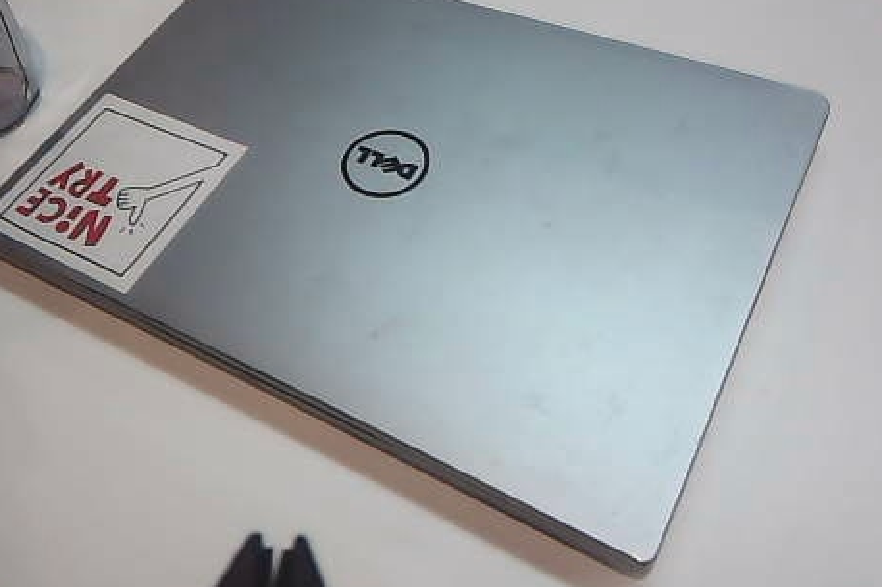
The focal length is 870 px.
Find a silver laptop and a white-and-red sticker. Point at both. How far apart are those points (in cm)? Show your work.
Silver laptop: at (480, 233), depth ≈ 36.5 cm
White-and-red sticker: at (104, 201), depth ≈ 40.3 cm
Difference in the image plane ≈ 16.8 cm
Depth difference = 40.3 − 36.5 = 3.8 cm
Distance = √(difference in the image plane² + depth difference²) = √(16.8² + 3.8²) = 17.2 cm
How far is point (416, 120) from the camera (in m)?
0.409
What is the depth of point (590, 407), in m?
0.313
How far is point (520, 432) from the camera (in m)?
0.311
